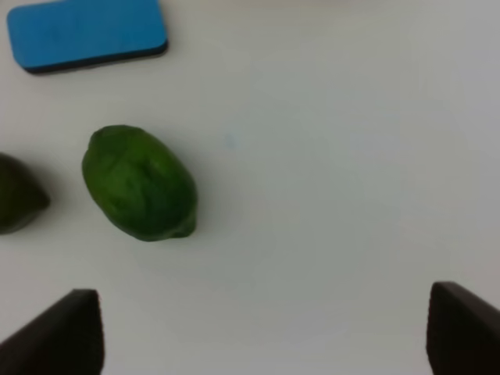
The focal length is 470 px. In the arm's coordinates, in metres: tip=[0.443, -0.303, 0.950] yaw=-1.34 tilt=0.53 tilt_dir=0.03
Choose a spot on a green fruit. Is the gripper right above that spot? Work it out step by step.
Green fruit: pixel (141, 187)
Spot straight below the gripper: (220, 272)
Gap right in the picture ≈ -0.050 m
Gap up in the picture ≈ 0.054 m
Picture right, in the arm's axes = (cos(yaw), sin(yaw)) = (cos(-1.34), sin(-1.34)) = (0.229, -0.973)
Picture up, in the arm's axes = (-sin(yaw), cos(yaw)) = (0.973, 0.229)
Move = gap right · picture right + gap up · picture up = -0.050 · (0.229, -0.973) + 0.054 · (0.973, 0.229) = (0.041, 0.061) m
Target = tip + move = (0.443, -0.303) + (0.041, 0.061) = (0.484, -0.242) m
Length of the move = √(0.041² + 0.061²) = 0.073 m
Lined up (within 0.02 m)? 0.073 ≥ 0.02, so no
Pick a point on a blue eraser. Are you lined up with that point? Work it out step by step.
Blue eraser: pixel (63, 34)
Spot straight below the gripper: (220, 272)
Gap right in the picture ≈ -0.111 m
Gap up in the picture ≈ 0.169 m
Picture right, in the arm's axes = (cos(yaw), sin(yaw)) = (cos(-1.34), sin(-1.34)) = (0.229, -0.973)
Picture up, in the arm's axes = (-sin(yaw), cos(yaw)) = (0.973, 0.229)
Move = gap right · picture right + gap up · picture up = -0.111 · (0.229, -0.973) + 0.169 · (0.973, 0.229) = (0.139, 0.147) m
Target = tip + move = (0.443, -0.303) + (0.139, 0.147) = (0.582, -0.156) m
Length of the move = √(0.139² + 0.147²) = 0.202 m
Lined up (within 0.02 m)? 0.202 ≥ 0.02, so no
